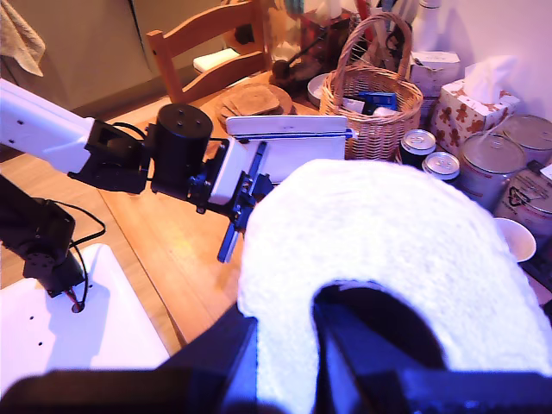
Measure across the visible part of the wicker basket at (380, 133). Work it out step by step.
Real size ≈ 19.0 cm
Edge pixels: (323, 85), (417, 87)
Size in pixels = √((417 - 323)² + (87 - 85)²) = 94 px
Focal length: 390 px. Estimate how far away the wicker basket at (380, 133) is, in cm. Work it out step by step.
Distance from the camera = focal length · real size / size in pixels = 390 · 19.0 / 94 = 78.8 cm
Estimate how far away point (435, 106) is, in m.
0.84
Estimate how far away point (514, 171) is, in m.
0.63
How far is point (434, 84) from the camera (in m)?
0.82
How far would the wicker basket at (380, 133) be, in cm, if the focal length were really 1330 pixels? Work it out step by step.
Distance from the camera = focal length · real size / size in pixels = 1330 · 19.0 / 94 = 268.8 cm
